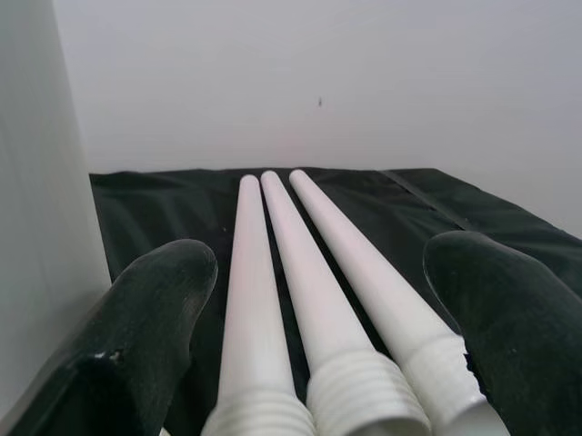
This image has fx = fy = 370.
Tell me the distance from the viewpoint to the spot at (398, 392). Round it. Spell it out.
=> Six inches.
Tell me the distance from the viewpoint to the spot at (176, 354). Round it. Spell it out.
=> Three inches.
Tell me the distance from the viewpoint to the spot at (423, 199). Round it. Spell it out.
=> Nineteen inches.
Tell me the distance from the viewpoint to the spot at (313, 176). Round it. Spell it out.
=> Twenty-one inches.
